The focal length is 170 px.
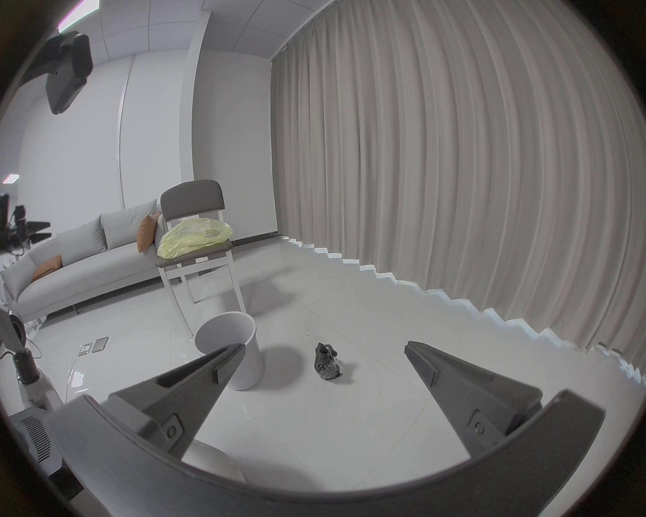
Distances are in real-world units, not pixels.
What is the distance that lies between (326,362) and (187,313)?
0.984 meters

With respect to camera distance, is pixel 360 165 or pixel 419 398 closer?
pixel 419 398

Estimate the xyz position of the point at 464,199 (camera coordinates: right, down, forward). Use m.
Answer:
(0.801, -0.336, 0.788)

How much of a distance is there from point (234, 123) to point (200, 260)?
2.212 metres

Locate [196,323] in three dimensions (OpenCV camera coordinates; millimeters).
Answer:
(-745, 385, 859)

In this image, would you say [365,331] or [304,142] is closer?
[365,331]

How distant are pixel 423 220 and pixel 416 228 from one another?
2.83 inches

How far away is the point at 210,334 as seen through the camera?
0.567m

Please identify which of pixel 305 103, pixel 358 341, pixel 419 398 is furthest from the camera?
pixel 305 103

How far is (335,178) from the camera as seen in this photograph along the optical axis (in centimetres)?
154.4

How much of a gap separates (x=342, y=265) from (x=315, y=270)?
27.3 centimetres

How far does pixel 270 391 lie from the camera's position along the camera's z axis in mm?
536

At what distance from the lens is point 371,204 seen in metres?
1.318

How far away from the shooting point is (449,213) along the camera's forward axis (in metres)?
0.873

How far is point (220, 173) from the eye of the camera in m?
1.931

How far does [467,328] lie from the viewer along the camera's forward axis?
73.9 centimetres

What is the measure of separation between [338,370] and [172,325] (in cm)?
100.7

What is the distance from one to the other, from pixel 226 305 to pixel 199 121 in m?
2.298

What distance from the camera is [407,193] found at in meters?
1.020

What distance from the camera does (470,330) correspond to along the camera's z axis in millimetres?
722

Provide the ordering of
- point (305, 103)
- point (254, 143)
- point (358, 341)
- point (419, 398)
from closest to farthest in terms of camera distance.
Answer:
point (419, 398)
point (358, 341)
point (305, 103)
point (254, 143)

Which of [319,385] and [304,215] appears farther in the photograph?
[304,215]

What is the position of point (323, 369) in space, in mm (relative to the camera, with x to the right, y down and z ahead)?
(4, 376, 534)
